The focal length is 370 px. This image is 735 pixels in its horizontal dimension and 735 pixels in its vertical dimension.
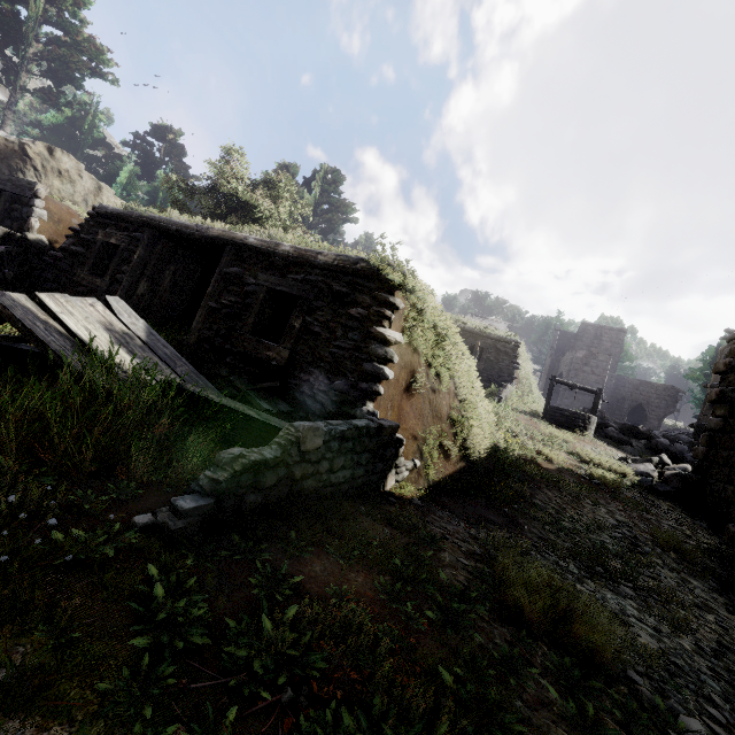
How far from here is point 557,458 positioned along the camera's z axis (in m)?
10.2

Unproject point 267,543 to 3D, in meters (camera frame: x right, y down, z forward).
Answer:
(-0.74, 1.29, 2.70)

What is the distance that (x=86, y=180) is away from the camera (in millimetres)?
17625

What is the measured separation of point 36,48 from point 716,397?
42687mm

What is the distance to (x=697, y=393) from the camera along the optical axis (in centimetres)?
4828

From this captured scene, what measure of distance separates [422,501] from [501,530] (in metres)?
1.26

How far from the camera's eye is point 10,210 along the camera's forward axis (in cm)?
984

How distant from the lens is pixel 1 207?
977 centimetres

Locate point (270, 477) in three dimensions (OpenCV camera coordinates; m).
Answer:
(-0.79, 0.89, 2.99)

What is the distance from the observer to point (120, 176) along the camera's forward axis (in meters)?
29.9

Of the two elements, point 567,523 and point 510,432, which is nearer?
point 567,523

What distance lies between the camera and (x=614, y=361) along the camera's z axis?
36.6 meters

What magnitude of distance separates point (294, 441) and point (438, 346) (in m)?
4.21

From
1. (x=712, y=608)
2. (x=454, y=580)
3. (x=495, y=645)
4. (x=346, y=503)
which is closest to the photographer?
(x=495, y=645)

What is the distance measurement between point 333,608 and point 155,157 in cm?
4489

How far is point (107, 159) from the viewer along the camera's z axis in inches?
1325

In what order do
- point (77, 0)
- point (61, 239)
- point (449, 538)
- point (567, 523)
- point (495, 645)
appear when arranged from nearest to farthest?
1. point (495, 645)
2. point (449, 538)
3. point (567, 523)
4. point (61, 239)
5. point (77, 0)

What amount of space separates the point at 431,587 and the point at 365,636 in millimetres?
930

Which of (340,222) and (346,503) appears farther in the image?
(340,222)

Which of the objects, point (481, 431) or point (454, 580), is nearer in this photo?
point (454, 580)

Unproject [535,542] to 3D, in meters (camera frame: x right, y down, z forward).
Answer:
(2.36, 2.46, 5.16)

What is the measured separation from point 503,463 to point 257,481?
21.0 ft

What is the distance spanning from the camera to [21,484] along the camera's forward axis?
222 cm
